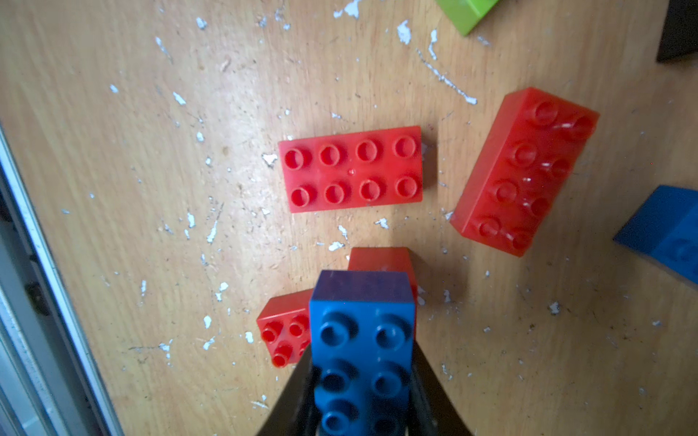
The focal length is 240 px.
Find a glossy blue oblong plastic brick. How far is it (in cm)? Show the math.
Position in the image: (362, 303)
Edges: (312, 353), (411, 354)
Size in the image = √((411 - 312)² + (354 - 353)²) = 99 px
Actual size ≈ 3.1 cm
Depth = focal length · actual size / size in the image = 240 · 3.1 / 99 = 7.5 cm
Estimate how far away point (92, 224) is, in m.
0.150
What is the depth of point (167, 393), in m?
0.184
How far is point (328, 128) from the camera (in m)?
0.124
